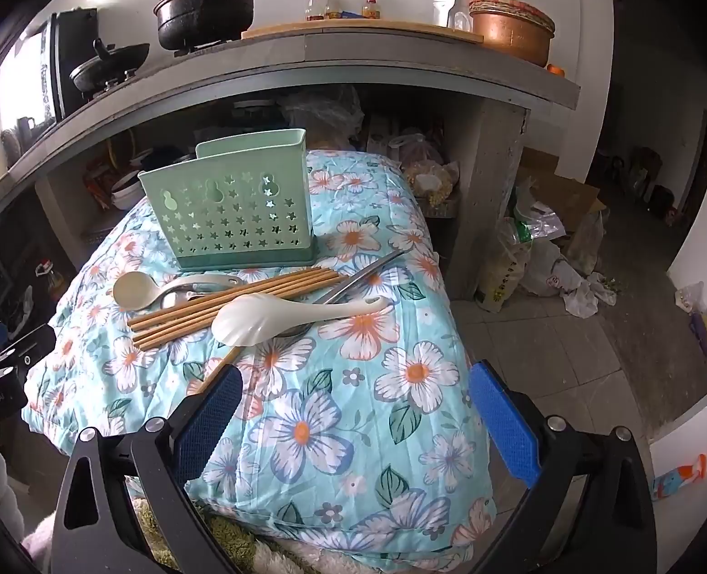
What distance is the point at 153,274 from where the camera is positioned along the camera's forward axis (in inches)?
11.34

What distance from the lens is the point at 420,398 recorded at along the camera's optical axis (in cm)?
20.4

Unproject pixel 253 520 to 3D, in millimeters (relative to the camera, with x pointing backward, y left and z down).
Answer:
(-137, 71, 166)

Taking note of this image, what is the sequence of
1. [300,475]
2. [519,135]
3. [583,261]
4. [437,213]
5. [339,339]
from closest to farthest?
[300,475], [339,339], [519,135], [437,213], [583,261]

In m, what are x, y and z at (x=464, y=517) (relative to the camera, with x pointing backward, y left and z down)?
(-0.144, -0.083, 0.172)

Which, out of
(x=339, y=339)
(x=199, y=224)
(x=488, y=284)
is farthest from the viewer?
(x=488, y=284)

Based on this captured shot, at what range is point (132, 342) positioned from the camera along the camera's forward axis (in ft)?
0.751

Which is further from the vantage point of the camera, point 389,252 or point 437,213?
point 437,213

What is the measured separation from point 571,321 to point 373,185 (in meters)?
0.970

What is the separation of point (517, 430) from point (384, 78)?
0.585 metres

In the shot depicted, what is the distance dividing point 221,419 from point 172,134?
127.2 centimetres

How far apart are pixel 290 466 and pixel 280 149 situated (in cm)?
25.2

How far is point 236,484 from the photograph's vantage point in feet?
0.490

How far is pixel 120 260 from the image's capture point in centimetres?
30.0

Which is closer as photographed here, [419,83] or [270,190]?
[270,190]

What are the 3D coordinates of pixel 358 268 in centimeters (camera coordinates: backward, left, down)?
(-30.0, -0.5, -2.0)

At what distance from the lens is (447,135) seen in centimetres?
71.9

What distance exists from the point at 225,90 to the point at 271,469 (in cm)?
62.4

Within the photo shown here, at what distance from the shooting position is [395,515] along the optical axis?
142 mm

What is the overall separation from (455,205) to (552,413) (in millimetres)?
680

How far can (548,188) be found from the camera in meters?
0.766

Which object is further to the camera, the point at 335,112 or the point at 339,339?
the point at 335,112

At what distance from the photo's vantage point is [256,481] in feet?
0.499
